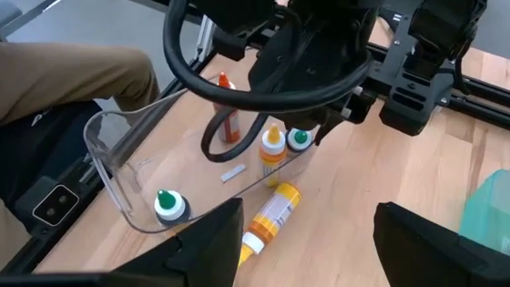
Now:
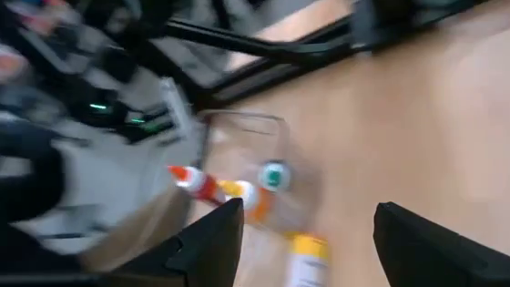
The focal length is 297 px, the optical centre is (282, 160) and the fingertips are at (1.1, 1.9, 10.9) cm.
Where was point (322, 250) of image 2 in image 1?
[296, 199]
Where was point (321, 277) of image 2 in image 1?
[285, 215]
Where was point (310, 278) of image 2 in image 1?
[277, 212]
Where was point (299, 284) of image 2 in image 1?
[268, 213]
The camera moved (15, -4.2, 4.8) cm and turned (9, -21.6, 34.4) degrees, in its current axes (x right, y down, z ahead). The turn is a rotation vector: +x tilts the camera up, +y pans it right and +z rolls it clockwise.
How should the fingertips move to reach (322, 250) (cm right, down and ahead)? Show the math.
In image 1: (296, 199)
Lens distortion: small
Without the rotation = (296, 199) rotated by (-9, 21.6, -34.4) degrees = (450, 199)
Shift in x = 450 - 322 = 128 px
Pixels from centre = 450 - 282 = 168 px
Depth = (focal length × move right - pixels from centre × move ahead) / shift = (297 × 15 - 168 × 4.8) / 128 = (4455 - 806.4) / 128 = 3648.6 / 128 = 28.5 cm
Right of the camera = (x - centre x) × depth / focal length = (322 - 282) × 28.5 / 297 = 3.8 cm
Down from the camera = (y - centre y) × depth / focal length = (250 - 160) × 28.5 / 297 = 8.6 cm
From the fingertips = (right, down, depth) - fingertips = (3.8, 8.6, 28.5) - (1.1, 1.9, 10.9) = (2.7, 6.7, 17.6) cm
Between the fingers? no
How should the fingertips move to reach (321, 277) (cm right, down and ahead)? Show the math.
In image 1: (285, 215)
Lens distortion: small
Without the rotation = (285, 215) rotated by (-9, 21.6, -34.4) degrees = (451, 222)
Shift in x = 451 - 321 = 130 px
Pixels from centre = 451 - 282 = 169 px
Depth = (focal length × move right - pixels from centre × move ahead) / shift = (297 × 15 - 169 × 4.8) / 130 = (4455 - 811.2) / 130 = 3643.8 / 130 = 28.0 cm
Right of the camera = (x - centre x) × depth / focal length = (321 - 282) × 28.0 / 297 = 3.7 cm
Down from the camera = (y - centre y) × depth / focal length = (277 - 160) × 28.0 / 297 = 11.0 cm
From the fingertips = (right, down, depth) - fingertips = (3.7, 11.0, 28.0) - (1.1, 1.9, 10.9) = (2.6, 9.1, 17.1) cm
Between the fingers? no
